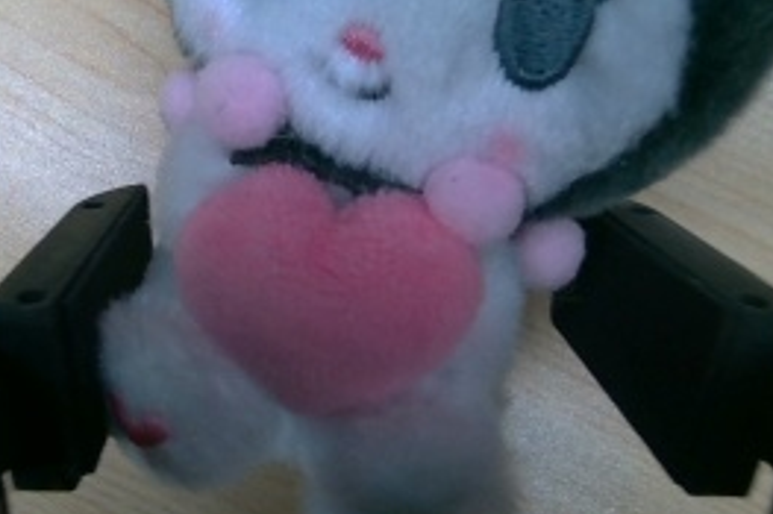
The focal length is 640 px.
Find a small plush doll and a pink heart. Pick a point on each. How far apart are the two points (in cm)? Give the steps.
Small plush doll: pixel (486, 27), depth ≈ 5.4 cm
Pink heart: pixel (330, 292), depth ≈ 5.8 cm
Gap in the image plane ≈ 2.6 cm
Depth gap = 5.8 - 5.4 = 0.4 cm
Straight-line distance = √(gap in the image plane² + depth gap²) = √(2.6² + 0.4²) = 2.6 cm
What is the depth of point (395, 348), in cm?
5.8
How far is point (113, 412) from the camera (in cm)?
7.1
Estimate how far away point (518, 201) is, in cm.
5.9
